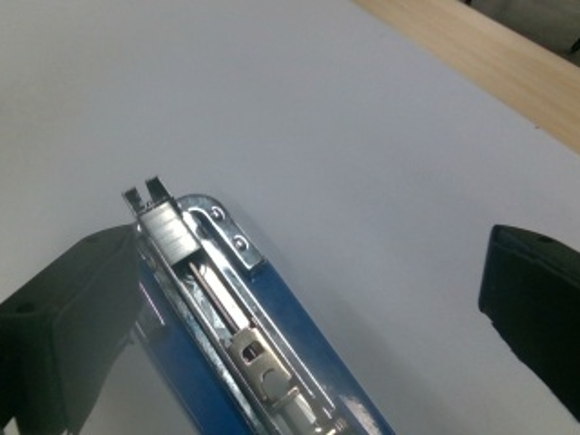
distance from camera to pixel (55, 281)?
6.6 centimeters.
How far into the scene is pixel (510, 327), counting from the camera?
Its depth is about 8.8 centimeters.
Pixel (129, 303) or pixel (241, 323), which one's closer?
The nearer one is pixel (129, 303).
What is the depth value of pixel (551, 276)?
Close to 7.5 centimeters.
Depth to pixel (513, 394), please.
Its depth is about 14.4 centimeters.
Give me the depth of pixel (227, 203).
Looks like 18.6 centimeters.
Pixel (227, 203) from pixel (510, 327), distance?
Looks like 12.9 centimeters.
